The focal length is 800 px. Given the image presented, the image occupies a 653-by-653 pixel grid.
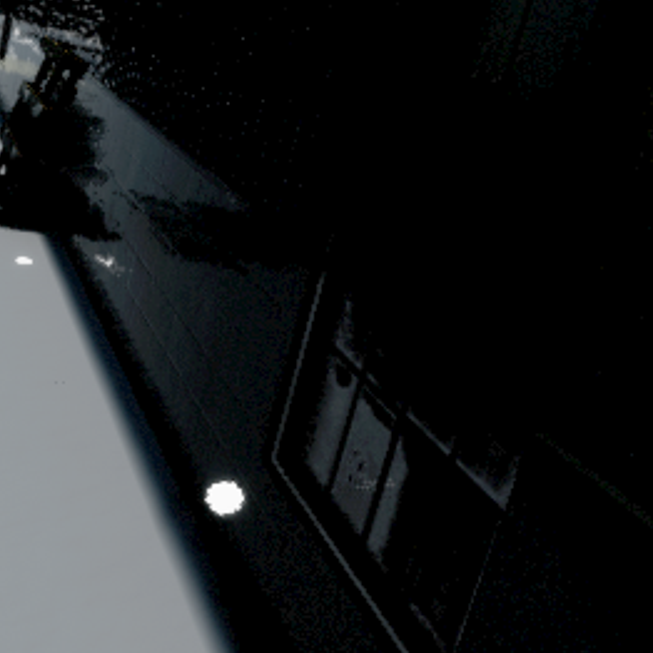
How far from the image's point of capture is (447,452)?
2.89 m

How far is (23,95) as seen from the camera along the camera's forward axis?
917cm

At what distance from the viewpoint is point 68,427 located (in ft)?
16.6

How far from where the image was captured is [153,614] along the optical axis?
380 centimetres

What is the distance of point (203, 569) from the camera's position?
416cm

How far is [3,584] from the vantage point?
12.2 feet

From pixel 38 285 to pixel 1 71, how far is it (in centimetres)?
995

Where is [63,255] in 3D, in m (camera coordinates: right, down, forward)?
(-2.62, -0.76, 8.03)

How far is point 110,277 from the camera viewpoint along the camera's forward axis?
6528 millimetres

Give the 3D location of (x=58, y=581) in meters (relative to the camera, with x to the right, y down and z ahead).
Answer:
(-1.21, 1.13, 3.81)

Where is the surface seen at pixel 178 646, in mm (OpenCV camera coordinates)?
(-634, 1356, 3657)

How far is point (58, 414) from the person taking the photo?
518cm

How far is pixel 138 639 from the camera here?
364 cm
